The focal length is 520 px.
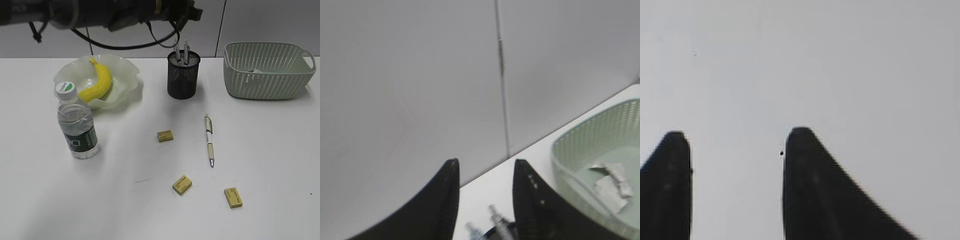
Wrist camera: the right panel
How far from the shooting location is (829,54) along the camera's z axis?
16.37 inches

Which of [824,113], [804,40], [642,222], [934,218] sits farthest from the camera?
[804,40]

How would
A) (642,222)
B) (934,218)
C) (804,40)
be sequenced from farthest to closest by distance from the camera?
(804,40)
(934,218)
(642,222)

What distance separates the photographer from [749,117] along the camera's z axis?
37.8 centimetres

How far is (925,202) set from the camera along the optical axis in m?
0.360

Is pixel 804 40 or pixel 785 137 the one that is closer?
pixel 785 137

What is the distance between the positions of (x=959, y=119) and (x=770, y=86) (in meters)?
0.137

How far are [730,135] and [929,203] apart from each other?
0.453 ft

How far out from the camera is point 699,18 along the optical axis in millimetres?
422

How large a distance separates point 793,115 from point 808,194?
0.287 metres

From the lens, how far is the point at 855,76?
0.406 metres

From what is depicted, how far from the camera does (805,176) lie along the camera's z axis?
98mm

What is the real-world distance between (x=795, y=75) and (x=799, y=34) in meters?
0.041

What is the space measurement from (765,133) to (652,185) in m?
0.282

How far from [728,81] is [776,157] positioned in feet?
0.233

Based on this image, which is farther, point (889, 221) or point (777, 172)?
point (777, 172)

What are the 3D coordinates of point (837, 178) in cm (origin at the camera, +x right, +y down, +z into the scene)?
(0.7, 1.0, 9.8)

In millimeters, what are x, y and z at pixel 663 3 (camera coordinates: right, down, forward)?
(-114, -97, 427)

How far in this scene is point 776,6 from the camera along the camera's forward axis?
0.437 m

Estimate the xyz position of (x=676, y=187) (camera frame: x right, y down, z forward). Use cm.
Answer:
(-2.2, 1.2, 9.4)

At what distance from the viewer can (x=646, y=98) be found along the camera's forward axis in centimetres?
37.7

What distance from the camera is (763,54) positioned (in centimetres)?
40.9

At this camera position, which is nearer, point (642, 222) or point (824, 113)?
point (642, 222)
